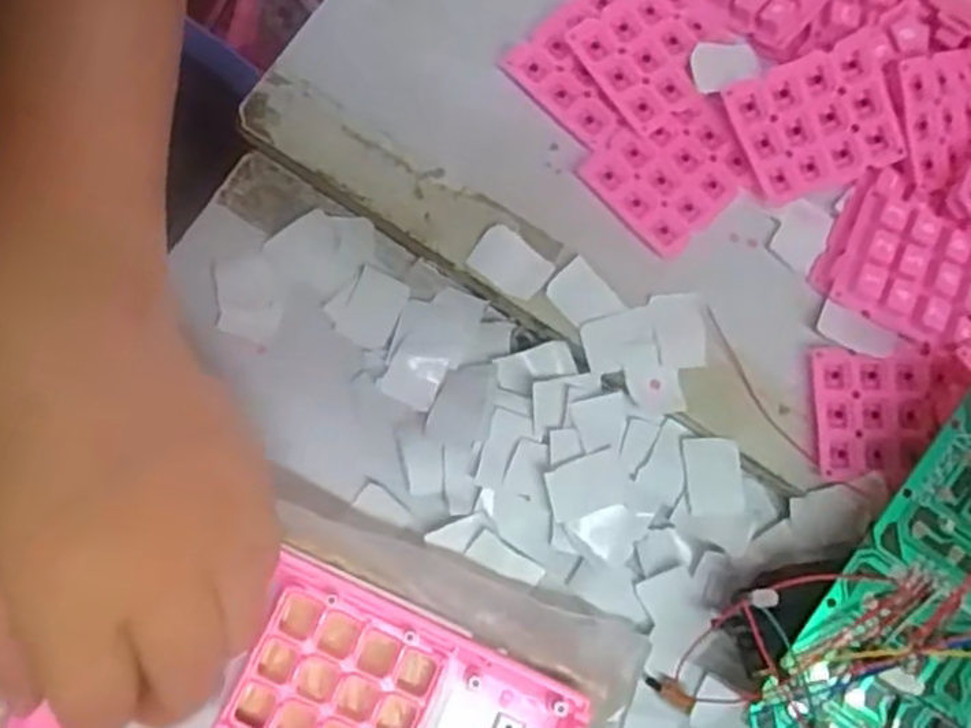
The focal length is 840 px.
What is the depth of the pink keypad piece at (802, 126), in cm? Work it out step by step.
Endpoints: (727, 115), (892, 50)
Physical size: about 6.9 cm
Size in the image = sqrt((892 - 727)^2 + (115 - 50)^2) = 177 px
Depth = focal length * physical size / size in the image = 840 * 6.9 / 177 = 32.7 cm
